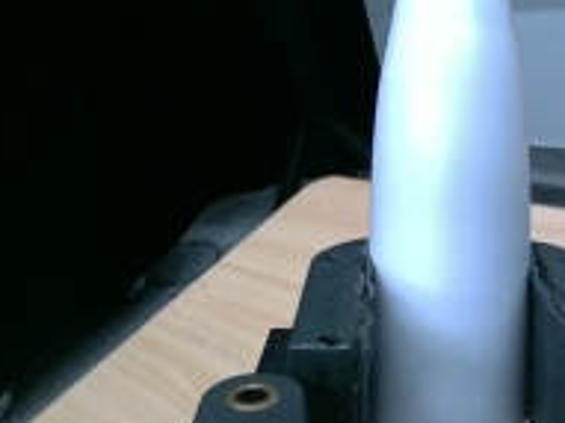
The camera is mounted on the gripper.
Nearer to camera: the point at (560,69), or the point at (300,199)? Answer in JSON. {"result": "point at (300,199)"}
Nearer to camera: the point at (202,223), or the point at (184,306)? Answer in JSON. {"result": "point at (184,306)"}
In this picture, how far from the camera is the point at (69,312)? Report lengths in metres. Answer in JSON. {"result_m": 1.34}
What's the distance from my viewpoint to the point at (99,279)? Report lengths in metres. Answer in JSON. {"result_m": 1.37}
